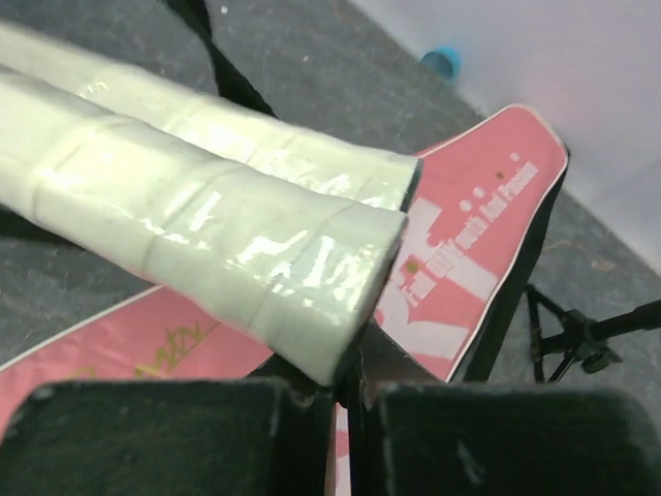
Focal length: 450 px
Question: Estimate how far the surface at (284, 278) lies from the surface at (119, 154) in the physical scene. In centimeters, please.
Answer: 4.9 centimetres

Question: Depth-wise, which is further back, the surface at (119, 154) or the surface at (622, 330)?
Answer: The surface at (622, 330), it's more distant.

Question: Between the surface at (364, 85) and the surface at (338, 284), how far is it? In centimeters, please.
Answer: I'd say 45.1 centimetres.

